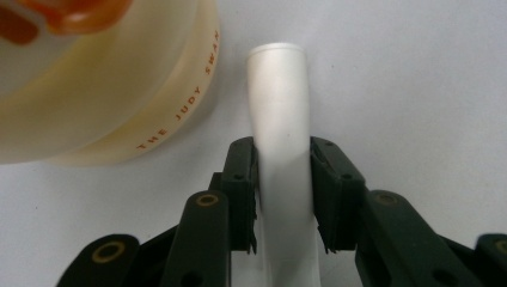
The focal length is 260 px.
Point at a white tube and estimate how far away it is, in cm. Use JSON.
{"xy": [279, 120], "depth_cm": 7.9}
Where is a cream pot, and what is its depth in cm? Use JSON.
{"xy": [112, 90], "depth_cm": 6.0}
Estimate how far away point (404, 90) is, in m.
0.11
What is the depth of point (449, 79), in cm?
11.3
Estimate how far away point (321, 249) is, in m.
0.11
